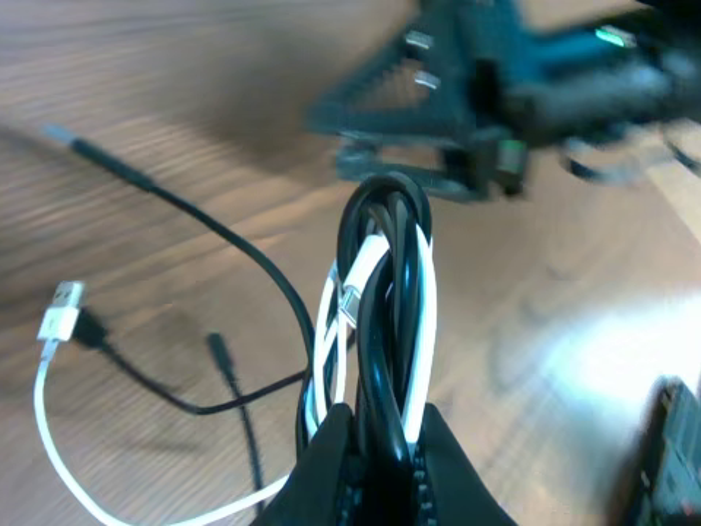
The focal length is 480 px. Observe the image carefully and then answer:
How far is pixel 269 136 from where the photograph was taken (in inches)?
15.84

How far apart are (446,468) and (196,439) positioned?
0.250 metres

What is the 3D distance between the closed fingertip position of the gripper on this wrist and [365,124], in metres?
0.152

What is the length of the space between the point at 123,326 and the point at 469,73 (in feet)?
0.776

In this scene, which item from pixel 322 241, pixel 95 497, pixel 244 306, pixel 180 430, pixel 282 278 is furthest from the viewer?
pixel 322 241

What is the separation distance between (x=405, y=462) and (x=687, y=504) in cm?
48.1

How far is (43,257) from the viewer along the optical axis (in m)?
0.283

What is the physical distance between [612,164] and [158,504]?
2.468 feet

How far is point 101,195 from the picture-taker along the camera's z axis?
12.36 inches

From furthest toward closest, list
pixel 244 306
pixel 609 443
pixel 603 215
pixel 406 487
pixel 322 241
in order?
pixel 603 215, pixel 609 443, pixel 322 241, pixel 244 306, pixel 406 487

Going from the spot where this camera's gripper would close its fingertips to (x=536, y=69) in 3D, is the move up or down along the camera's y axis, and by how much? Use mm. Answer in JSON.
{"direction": "up", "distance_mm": 114}

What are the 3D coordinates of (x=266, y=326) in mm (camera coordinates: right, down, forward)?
(-57, 44, 332)

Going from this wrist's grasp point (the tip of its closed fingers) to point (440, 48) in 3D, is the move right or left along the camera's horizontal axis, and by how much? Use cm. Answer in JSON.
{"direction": "right", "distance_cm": 3.1}

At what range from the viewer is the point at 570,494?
0.401 metres

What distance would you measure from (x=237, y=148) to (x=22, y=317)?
0.188 metres

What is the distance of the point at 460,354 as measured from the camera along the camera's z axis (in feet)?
1.335

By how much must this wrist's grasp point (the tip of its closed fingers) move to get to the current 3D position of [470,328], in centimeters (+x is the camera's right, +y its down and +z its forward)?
(10.4, 2.5, 33.1)

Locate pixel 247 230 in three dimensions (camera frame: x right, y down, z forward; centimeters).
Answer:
(-7.5, -2.4, 35.5)

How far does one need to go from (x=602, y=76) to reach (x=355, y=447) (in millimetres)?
189

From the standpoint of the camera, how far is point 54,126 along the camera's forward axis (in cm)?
31.8

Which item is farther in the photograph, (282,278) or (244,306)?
(282,278)

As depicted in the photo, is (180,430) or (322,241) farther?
(322,241)

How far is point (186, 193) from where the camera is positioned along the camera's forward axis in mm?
343

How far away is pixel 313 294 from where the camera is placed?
1.184 ft

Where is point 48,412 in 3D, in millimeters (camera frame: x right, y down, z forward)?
(-155, 77, 255)

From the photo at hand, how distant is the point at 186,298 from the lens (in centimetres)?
31.3

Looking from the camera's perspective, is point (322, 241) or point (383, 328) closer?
point (383, 328)
